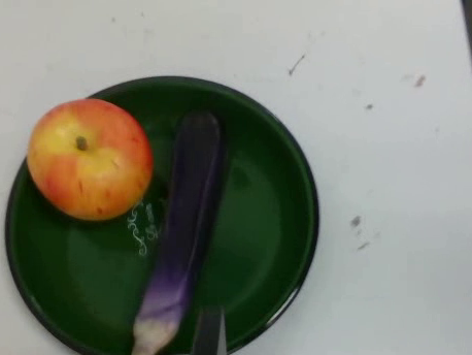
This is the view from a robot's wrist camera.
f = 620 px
The eggplant sits, compared with the apple, to the right in the photo.
Moving the apple over to the green plate at (264, 221) requires a horizontal shift in the frame to the right.
For the apple versus the green plate at (264, 221) in the camera frame, the vertical direction is up.
Considering only the image's vertical axis, the way the eggplant lies from the apple is down.
